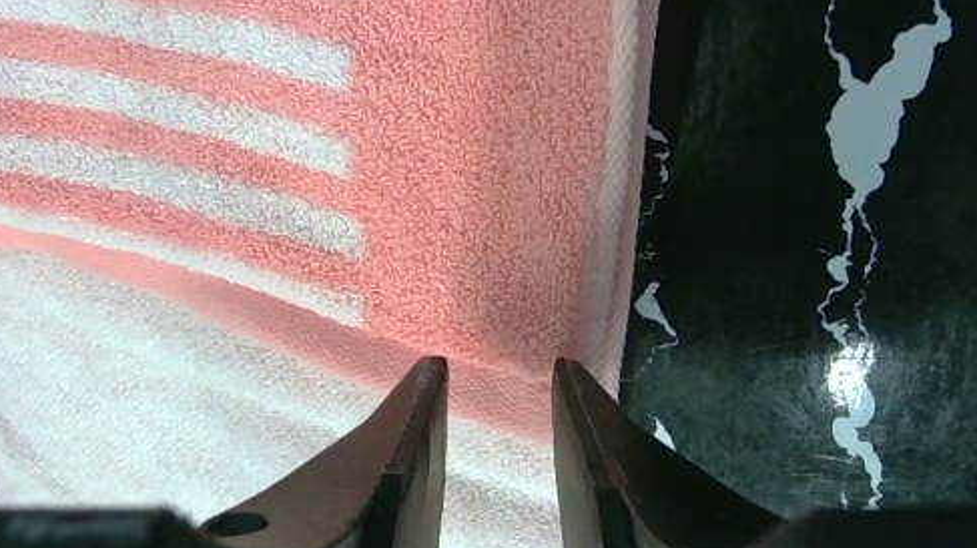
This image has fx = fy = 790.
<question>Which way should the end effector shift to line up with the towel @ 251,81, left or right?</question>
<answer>left</answer>
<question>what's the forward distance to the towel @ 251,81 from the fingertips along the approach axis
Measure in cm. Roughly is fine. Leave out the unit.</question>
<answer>5</answer>
